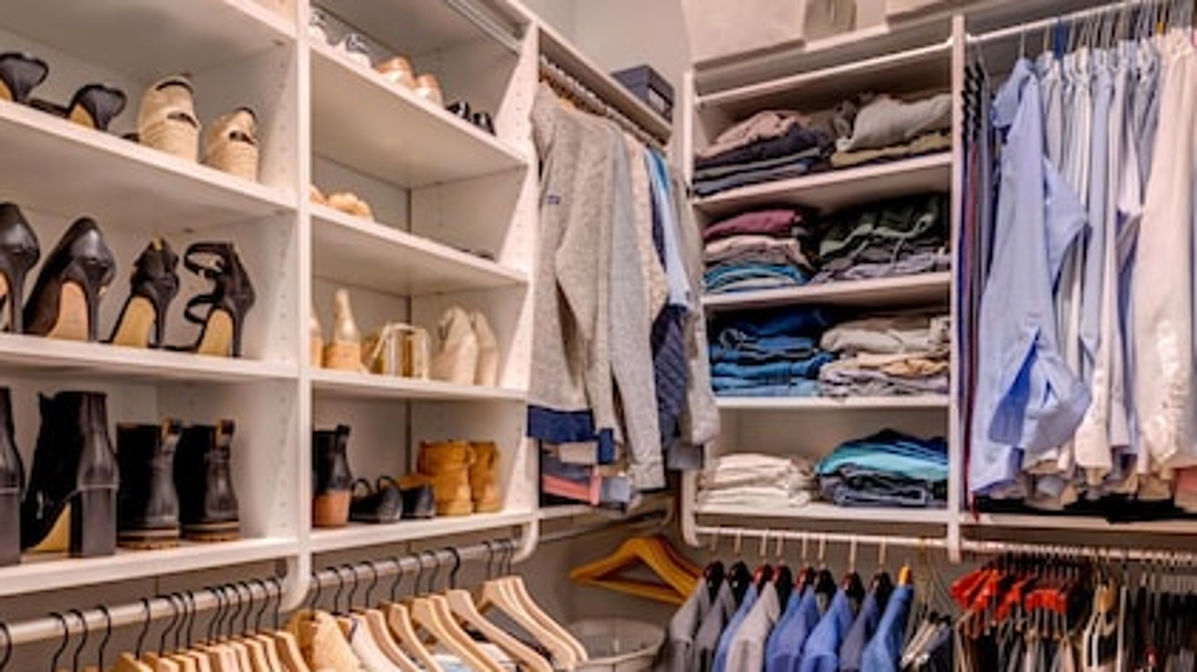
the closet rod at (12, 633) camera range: 4.1 ft
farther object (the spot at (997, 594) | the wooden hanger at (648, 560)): The wooden hanger at (648, 560)
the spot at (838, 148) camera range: 7.9 ft
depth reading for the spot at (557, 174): 7.2 ft
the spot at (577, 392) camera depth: 7.0 ft
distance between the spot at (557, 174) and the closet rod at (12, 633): 4.6 ft
